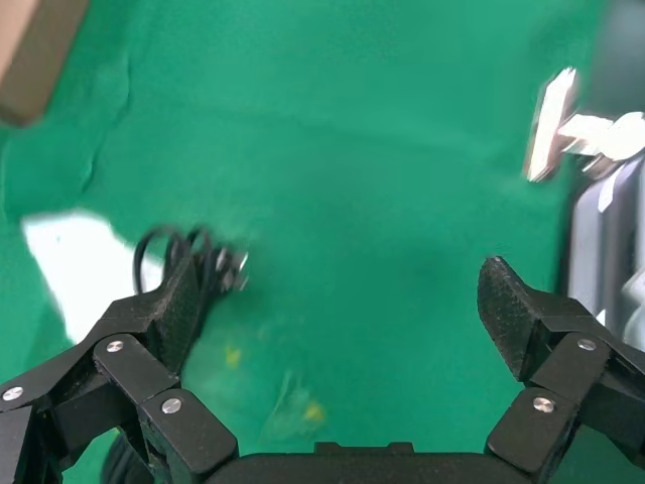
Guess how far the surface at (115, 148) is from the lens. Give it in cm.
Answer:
about 36.6 centimeters
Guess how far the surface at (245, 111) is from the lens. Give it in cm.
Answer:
about 35.7 centimeters
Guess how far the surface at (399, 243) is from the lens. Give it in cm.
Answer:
about 34.0 centimeters
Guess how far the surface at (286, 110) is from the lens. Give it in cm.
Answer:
about 35.5 centimeters
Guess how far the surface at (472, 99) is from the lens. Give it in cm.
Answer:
about 34.3 centimeters
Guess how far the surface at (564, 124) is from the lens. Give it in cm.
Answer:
about 33.5 centimeters
